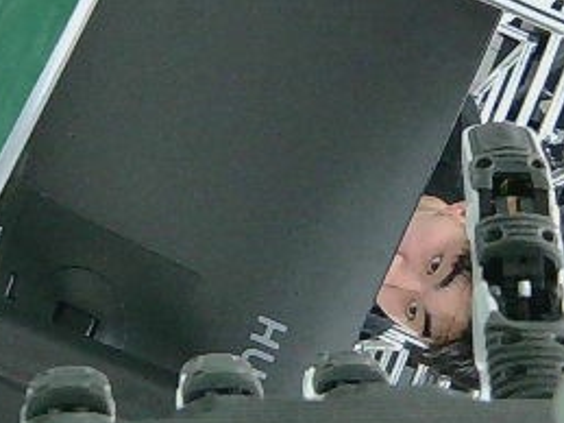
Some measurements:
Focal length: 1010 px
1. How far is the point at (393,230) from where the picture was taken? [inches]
22.9 inches
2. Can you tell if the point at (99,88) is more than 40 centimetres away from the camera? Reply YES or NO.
YES
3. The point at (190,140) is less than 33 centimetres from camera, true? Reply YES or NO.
NO
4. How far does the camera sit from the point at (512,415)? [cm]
9.7 centimetres
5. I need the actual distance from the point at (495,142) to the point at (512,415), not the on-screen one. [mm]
128 millimetres
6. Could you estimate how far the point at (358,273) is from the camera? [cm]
58.7 centimetres
